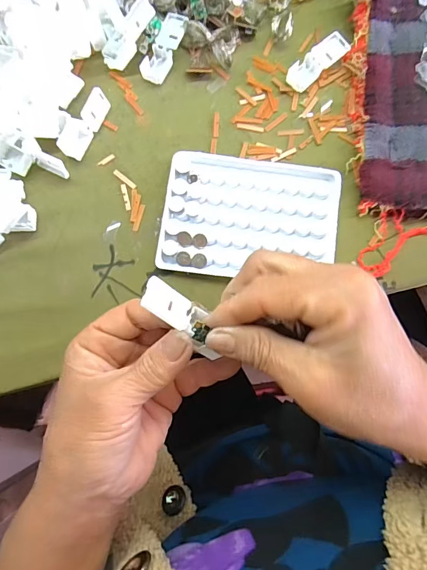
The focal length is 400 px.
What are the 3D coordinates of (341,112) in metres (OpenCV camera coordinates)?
(0.104, -0.140, 0.323)

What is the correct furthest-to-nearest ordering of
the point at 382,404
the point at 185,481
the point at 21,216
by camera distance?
the point at 185,481 > the point at 21,216 > the point at 382,404

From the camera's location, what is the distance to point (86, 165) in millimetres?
310

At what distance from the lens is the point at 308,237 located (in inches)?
11.86

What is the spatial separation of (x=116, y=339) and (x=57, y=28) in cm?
25.3

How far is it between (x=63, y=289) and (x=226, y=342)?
153 millimetres

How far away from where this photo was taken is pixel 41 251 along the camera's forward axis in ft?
0.980

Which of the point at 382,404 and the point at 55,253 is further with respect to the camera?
the point at 55,253

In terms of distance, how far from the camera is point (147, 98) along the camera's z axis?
1.059 ft

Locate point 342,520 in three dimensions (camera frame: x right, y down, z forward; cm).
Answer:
(7.7, 14.1, 23.8)

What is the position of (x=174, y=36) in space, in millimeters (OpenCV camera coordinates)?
(-32, -201, 321)

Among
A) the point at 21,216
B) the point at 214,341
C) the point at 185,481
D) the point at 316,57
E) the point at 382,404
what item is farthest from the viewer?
the point at 185,481

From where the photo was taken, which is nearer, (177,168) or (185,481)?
(177,168)

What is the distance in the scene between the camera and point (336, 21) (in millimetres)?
335

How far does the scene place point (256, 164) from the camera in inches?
12.21

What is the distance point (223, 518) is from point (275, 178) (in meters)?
0.256

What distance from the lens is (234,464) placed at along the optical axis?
1.215 ft

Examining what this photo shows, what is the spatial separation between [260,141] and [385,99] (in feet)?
0.328

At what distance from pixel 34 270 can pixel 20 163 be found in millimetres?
82

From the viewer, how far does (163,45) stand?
0.320 metres

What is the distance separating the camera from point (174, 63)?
0.328 metres

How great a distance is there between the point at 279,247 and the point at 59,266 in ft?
0.544

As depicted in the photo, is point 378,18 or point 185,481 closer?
point 378,18
